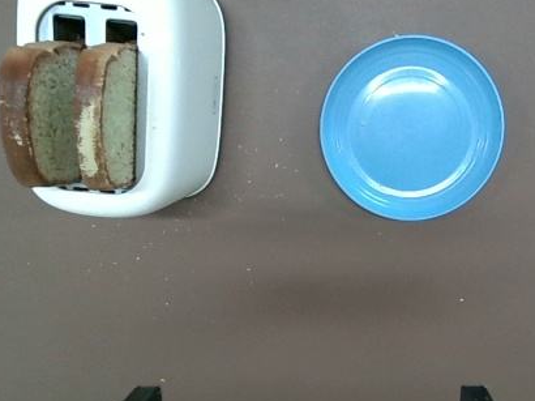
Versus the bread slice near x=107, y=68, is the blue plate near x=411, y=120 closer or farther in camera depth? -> farther
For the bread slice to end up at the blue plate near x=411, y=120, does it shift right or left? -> right
